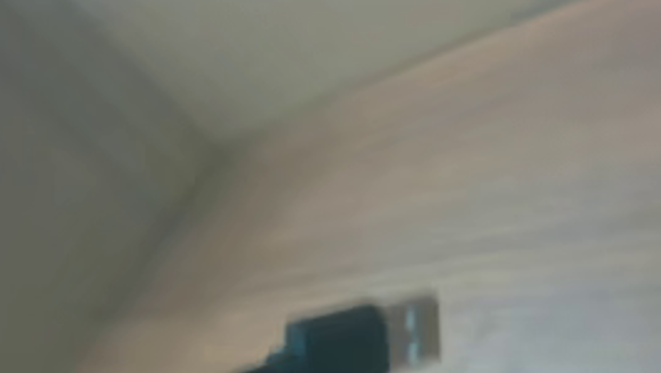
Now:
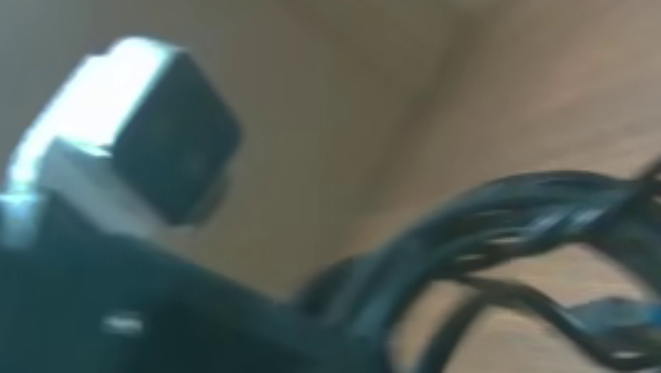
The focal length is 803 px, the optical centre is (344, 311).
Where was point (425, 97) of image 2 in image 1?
[173, 213]
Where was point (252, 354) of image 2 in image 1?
moved
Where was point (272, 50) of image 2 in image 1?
[26, 149]
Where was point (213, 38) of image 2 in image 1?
out of view
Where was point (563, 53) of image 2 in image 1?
[295, 195]
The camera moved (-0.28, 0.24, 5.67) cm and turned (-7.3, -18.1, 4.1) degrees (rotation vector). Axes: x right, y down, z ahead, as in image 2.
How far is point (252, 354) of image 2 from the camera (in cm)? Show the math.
Match in image 1: it moved, so can't triangulate
Estimated depth: about 18.6 cm
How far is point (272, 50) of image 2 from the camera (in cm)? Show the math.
Match in image 1: (26, 149)
Lens distortion: small
Without the rotation = (26, 149) rotated by (7.3, 18.1, -4.1) degrees = (276, 68)
Shift in y = 68 - 50 = 18 px
Pixels from centre = 68 - 311 = -243 px
Depth = (focal length * move down - pixels from centre * move ahead) / shift = (803 * 0.24 - (-243) * 5.67) / 18 = (192.72 - (-1377.81)) / 18 = 1570.53 / 18 = 87.3 cm
